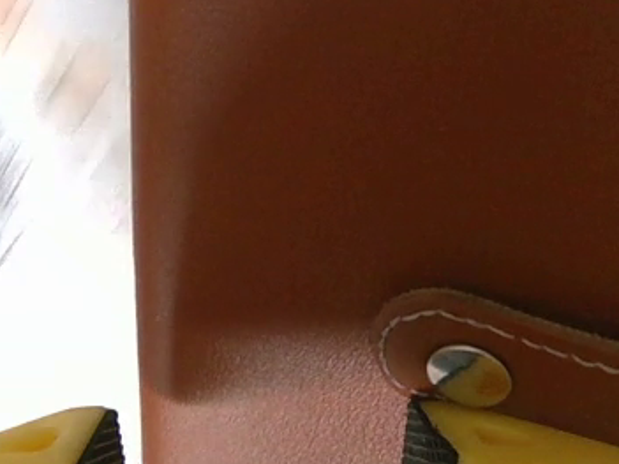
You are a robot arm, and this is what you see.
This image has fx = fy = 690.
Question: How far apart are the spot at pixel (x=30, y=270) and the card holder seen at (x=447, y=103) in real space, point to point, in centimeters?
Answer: about 8.4 centimeters

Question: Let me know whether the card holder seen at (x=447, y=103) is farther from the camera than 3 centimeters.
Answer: yes

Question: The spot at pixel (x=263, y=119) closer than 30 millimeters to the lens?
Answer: no

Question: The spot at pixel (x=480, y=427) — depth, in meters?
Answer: about 0.084 meters

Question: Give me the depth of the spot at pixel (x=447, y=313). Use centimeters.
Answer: about 8.0 centimeters

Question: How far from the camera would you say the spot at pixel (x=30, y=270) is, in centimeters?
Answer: about 12.1 centimeters

